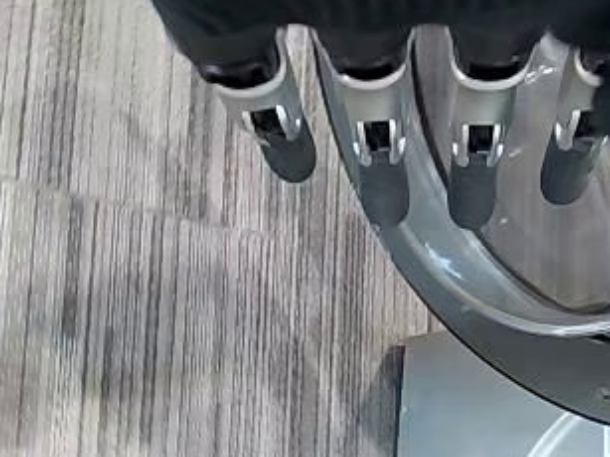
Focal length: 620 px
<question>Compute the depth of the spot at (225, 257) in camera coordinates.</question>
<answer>Approximately 641 mm.</answer>
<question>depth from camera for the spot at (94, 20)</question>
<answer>Approximately 645 mm.</answer>
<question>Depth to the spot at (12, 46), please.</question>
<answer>Approximately 616 mm.</answer>
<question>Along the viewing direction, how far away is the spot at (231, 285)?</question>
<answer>Approximately 636 mm.</answer>
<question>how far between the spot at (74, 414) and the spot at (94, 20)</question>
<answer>Approximately 343 mm.</answer>
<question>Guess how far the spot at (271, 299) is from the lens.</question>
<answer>Approximately 648 mm.</answer>
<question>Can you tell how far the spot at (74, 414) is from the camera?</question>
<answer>Approximately 563 mm.</answer>
